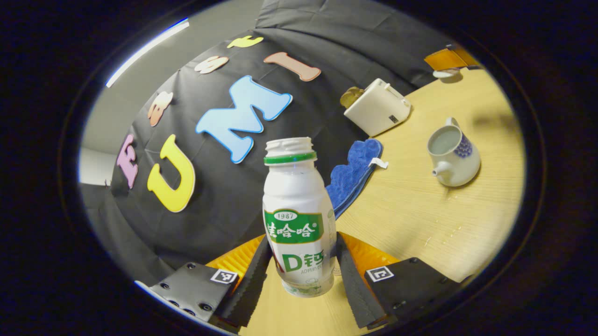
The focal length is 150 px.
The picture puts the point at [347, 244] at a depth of 0.104 m.
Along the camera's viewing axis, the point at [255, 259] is 0.086 m out.
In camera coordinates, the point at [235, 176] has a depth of 0.523 m.
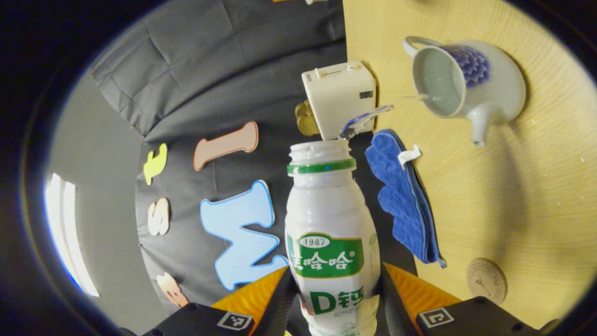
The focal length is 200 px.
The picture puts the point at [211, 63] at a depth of 0.675 m.
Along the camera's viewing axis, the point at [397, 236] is 0.423 m out.
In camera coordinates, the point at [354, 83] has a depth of 0.397 m.
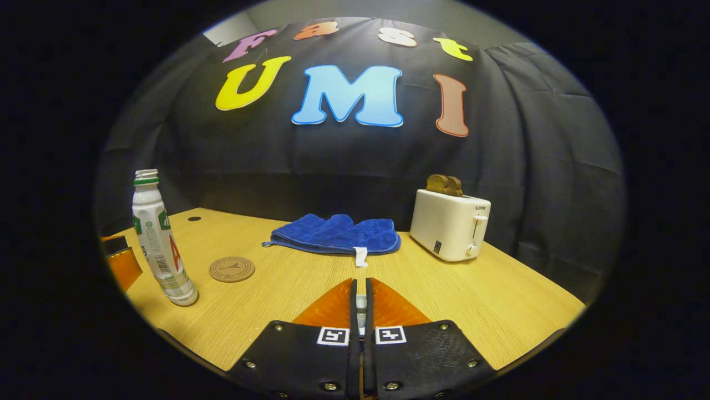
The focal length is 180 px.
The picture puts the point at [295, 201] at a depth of 0.606 m.
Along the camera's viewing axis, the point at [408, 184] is 0.610 m out.
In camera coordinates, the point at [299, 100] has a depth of 0.534 m.
